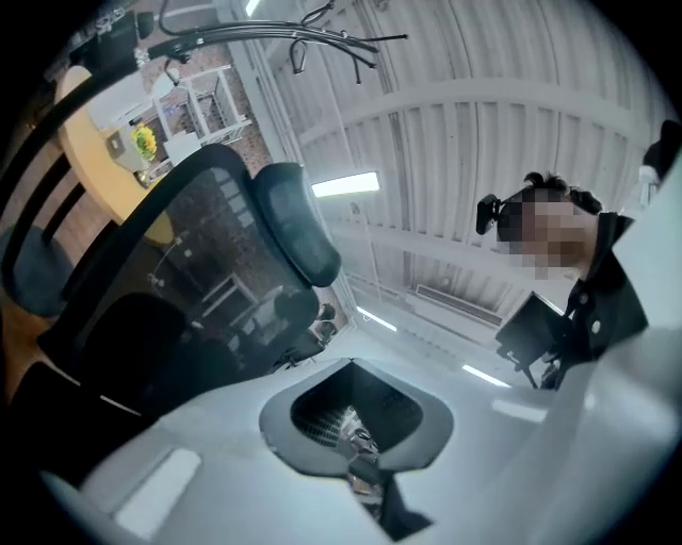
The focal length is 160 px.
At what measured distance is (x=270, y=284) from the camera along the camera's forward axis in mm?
358

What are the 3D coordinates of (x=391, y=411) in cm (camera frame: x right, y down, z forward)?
(2.4, 7.1, 6.8)

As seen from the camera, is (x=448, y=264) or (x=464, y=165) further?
(x=448, y=264)

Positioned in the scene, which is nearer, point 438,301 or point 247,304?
point 247,304

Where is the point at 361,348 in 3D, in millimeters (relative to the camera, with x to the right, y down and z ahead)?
(434, 1905, 4013)

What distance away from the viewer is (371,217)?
237.5 cm

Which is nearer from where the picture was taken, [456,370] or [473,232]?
[473,232]

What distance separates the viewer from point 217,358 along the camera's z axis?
259 mm

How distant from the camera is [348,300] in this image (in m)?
3.88

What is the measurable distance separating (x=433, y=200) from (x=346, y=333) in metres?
3.85

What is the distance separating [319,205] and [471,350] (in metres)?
3.80

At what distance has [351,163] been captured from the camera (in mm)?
1688

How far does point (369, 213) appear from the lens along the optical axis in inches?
92.33

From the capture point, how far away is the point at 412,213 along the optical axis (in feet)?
6.18

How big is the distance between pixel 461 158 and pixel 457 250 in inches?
39.18

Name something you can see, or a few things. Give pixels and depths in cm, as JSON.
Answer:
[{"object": "headrest", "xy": [298, 218], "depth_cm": 38.1}]

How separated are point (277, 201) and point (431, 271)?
94.41 inches

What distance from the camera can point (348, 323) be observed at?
4586mm
